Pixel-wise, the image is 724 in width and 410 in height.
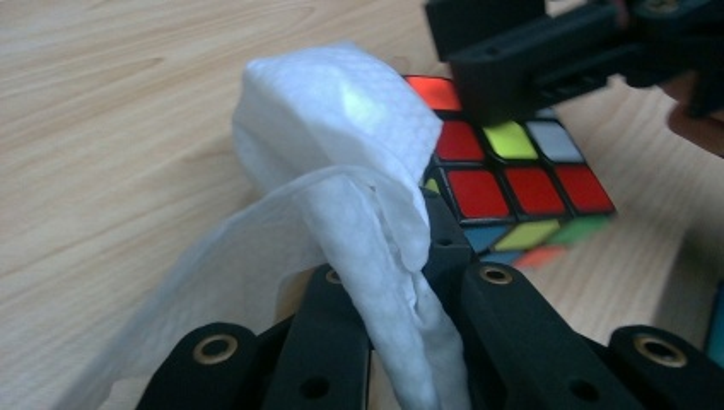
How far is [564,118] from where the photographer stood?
0.228 m

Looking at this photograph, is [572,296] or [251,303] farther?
[572,296]

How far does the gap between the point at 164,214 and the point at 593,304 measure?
0.177 meters

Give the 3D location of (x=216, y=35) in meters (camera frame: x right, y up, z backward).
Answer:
(-0.076, 0.088, -0.191)

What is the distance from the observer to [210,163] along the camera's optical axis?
149 mm

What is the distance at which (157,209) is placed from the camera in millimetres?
134

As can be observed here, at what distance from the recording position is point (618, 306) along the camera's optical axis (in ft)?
0.528

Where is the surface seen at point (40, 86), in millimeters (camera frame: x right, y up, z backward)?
(-130, 48, -149)

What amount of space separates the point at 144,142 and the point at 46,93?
4.5 cm

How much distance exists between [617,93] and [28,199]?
0.334 m

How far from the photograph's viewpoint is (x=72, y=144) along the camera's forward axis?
0.139 m

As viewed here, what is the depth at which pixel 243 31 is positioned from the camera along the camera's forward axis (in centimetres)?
19.8

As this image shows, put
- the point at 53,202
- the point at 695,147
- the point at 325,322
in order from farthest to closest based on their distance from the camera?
1. the point at 695,147
2. the point at 53,202
3. the point at 325,322

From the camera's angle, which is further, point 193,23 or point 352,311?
point 193,23

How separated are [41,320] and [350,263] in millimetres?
103

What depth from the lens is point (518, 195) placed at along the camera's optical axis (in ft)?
0.338

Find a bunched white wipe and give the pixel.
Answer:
(342,171)

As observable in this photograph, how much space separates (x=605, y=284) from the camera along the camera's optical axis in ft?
0.543
